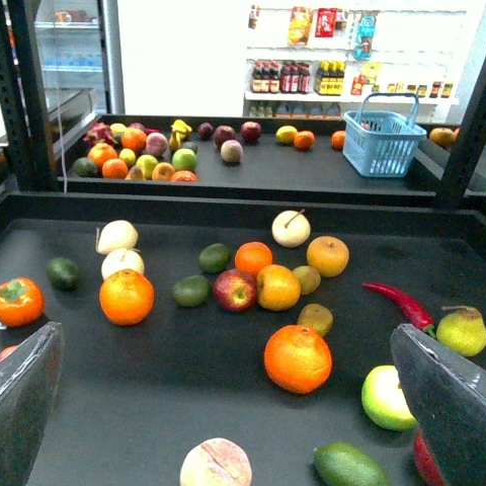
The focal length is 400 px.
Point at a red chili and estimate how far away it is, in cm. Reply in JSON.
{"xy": [415, 313], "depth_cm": 75.4}
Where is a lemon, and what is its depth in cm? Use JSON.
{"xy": [287, 134], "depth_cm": 183.3}
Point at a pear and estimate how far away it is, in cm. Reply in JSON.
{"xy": [462, 331], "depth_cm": 67.4}
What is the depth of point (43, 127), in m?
1.074
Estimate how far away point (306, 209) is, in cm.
106.1
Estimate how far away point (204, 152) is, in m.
1.707
